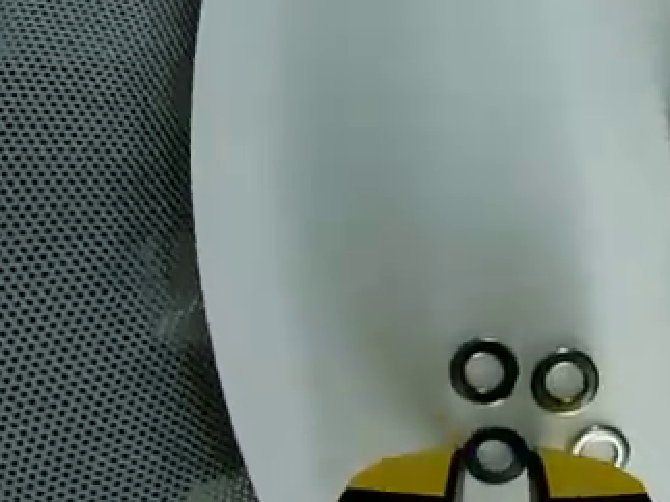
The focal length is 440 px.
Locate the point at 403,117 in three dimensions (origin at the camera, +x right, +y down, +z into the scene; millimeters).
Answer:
(19, -40, 126)

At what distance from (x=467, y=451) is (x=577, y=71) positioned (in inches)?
4.64

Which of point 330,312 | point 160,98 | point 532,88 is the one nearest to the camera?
point 532,88

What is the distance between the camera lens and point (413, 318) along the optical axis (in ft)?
0.405

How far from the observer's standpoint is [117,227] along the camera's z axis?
0.538 ft

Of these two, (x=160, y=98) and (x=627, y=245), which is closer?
(x=627, y=245)

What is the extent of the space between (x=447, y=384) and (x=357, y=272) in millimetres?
42

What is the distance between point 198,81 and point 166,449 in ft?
0.467

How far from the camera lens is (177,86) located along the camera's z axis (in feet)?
0.589

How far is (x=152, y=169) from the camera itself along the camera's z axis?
0.173 meters

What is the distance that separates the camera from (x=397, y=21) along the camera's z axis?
129 mm

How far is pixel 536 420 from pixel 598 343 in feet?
0.095

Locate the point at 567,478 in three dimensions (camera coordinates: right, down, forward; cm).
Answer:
(4.8, 5.1, 7.8)

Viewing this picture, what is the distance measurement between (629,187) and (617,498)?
8.3 cm

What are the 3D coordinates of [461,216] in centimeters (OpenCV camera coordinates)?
(3.5, -1.0, 11.9)

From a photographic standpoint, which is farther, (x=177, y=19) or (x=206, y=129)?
(x=177, y=19)

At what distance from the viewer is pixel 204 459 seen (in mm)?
165

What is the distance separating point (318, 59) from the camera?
0.454ft

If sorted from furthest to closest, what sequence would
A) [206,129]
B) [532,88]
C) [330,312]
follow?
1. [206,129]
2. [330,312]
3. [532,88]

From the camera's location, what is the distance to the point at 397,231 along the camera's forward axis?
0.126 meters

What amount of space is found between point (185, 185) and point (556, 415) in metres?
0.163

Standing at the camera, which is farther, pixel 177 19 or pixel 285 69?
pixel 177 19

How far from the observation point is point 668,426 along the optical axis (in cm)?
9.3
